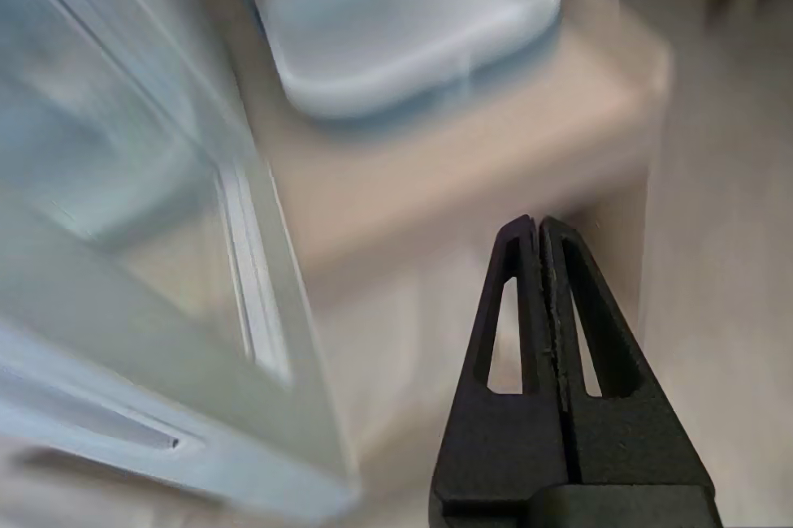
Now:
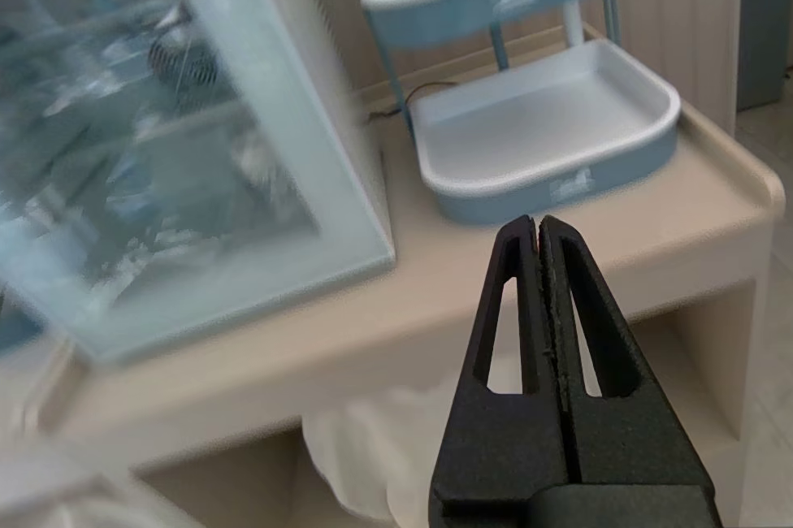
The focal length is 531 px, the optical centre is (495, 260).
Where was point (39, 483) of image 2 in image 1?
out of view
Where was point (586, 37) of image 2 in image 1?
out of view
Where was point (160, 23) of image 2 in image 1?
out of view
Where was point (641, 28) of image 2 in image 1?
out of view
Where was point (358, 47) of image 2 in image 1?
out of view
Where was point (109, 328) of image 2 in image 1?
out of view
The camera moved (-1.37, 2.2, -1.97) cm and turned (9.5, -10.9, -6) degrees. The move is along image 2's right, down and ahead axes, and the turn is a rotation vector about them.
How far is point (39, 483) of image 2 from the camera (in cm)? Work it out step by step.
In image 1: out of view, so can't triangulate
Depth by eye: about 62.1 cm
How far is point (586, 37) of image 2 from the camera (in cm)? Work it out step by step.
In image 1: out of view, so can't triangulate
Depth by eye: about 93.7 cm
